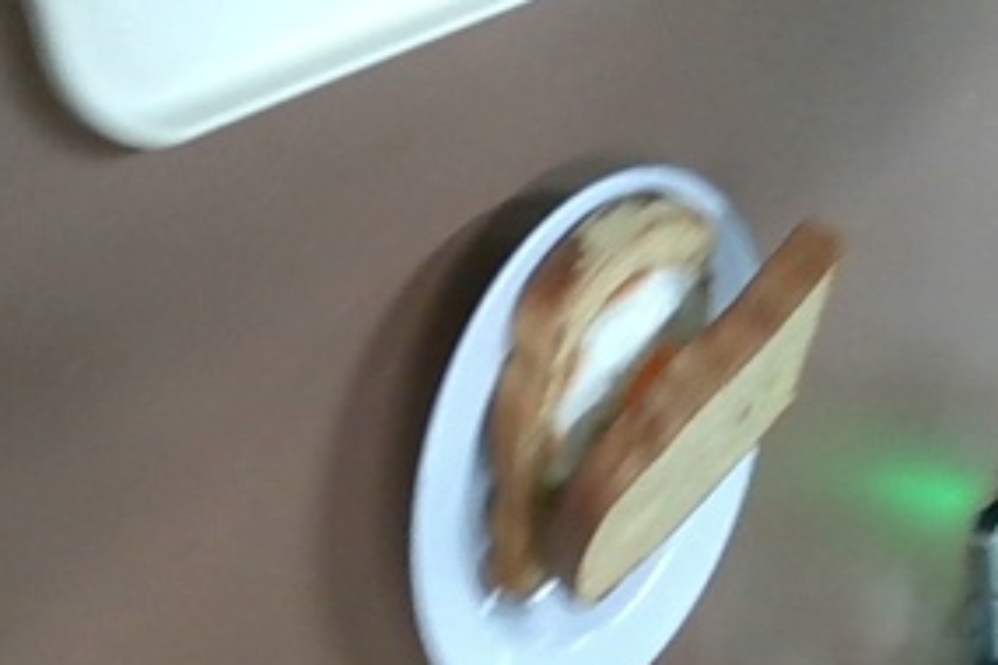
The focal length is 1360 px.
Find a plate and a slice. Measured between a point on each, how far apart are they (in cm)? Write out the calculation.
Plate: at (537, 663), depth ≈ 54.7 cm
Slice: at (709, 404), depth ≈ 46.1 cm
Offset across the image ≈ 10.9 cm
Depth offset = 54.7 − 46.1 = 8.6 cm
Straight-line distance = √(offset across the image² + depth offset²) = √(10.9² + 8.6²) = 13.9 cm
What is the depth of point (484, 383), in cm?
46.4
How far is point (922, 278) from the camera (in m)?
0.762
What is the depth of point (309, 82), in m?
0.403
